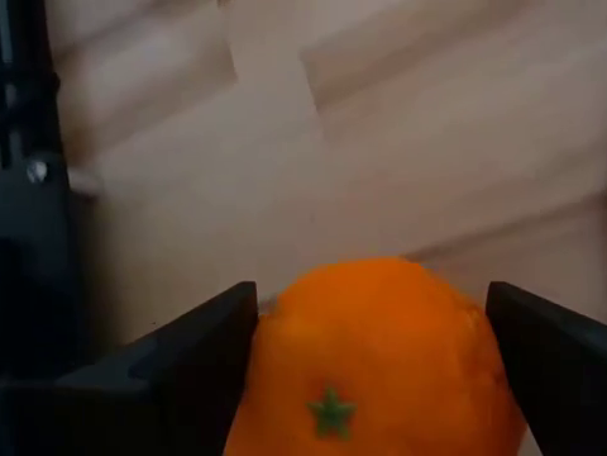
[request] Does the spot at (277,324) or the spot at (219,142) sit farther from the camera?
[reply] The spot at (219,142) is further away.
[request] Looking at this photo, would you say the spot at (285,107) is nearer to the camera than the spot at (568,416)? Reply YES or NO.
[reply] NO.
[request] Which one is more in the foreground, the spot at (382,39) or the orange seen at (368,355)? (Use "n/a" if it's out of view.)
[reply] That's the orange seen at (368,355).
